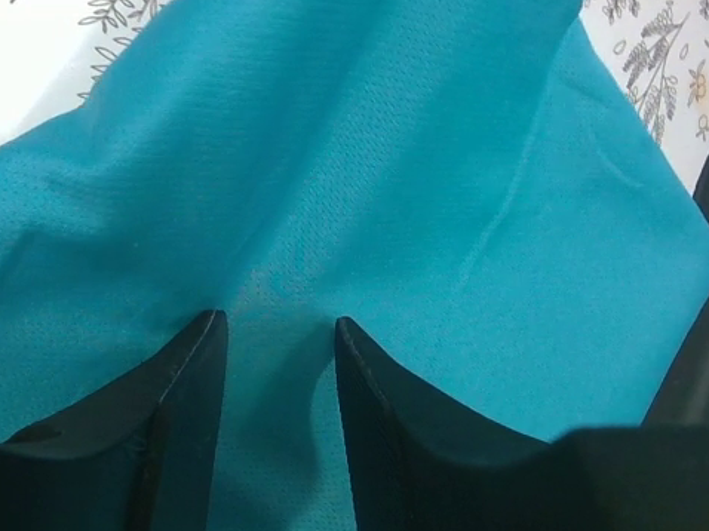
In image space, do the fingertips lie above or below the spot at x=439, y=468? above
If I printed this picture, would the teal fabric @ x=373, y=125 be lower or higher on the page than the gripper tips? higher
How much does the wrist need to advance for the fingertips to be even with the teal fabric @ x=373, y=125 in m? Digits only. 0.033
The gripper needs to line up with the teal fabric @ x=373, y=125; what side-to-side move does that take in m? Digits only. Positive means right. 0.024
